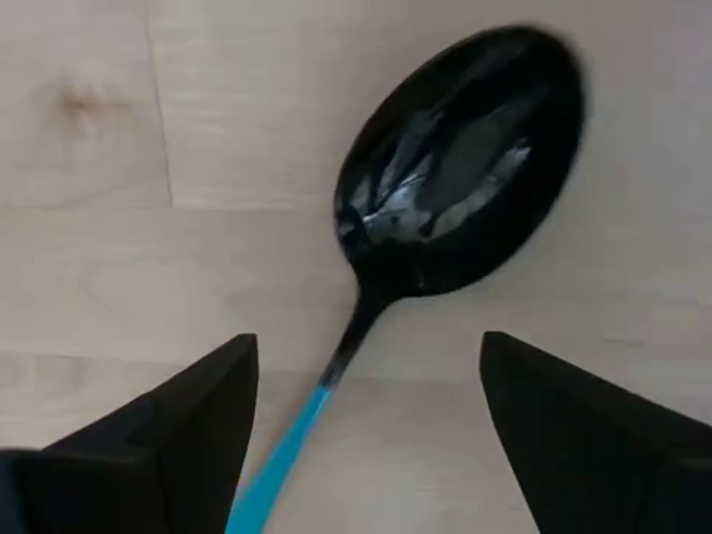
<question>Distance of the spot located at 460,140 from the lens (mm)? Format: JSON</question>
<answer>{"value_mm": 101}</answer>
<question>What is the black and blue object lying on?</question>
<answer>It is lying on a light wooden surface.</answer>
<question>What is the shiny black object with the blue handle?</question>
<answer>A spoon</answer>
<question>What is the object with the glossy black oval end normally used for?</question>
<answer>It is normally used for eating, stirring or serving food.</answer>
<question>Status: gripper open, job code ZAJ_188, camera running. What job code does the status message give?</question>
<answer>The job code is ZAJ_188.</answer>
